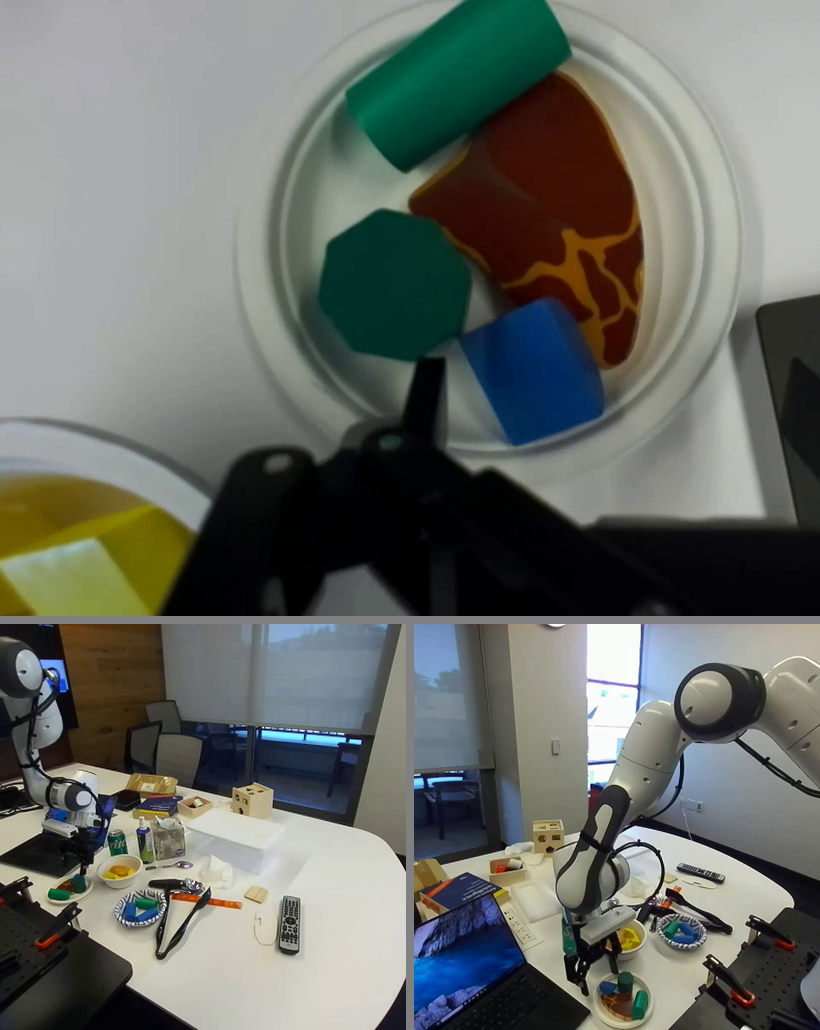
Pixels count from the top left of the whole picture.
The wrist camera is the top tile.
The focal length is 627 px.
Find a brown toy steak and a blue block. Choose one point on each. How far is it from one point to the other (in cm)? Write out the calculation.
Brown toy steak: at (562, 170), depth: about 18.7 cm
Blue block: at (536, 373), depth: about 16.9 cm
Gap in the image plane: about 5.9 cm
Depth gap = 18.7 - 16.9 = 1.8 cm
Distance = sqrt(gap in the image plane^2 + depth gap^2) = sqrt(5.9^2 + 1.8^2) = 6.2 cm
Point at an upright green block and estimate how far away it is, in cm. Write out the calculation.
Pixel: (395, 283)
Edge pixels: (321, 271), (469, 300)
Apparent size = sqrt((469 - 321)^2 + (300 - 271)^2) = 151 px
Real size: about 4.0 cm
Depth = focal length * real size / apparent size = 627 * 4.0 / 151 = 16.6 cm
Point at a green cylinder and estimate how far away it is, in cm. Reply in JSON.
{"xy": [457, 80], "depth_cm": 16.8}
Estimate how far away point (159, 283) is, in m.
0.198
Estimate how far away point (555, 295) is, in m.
0.186
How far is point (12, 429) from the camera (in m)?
0.139
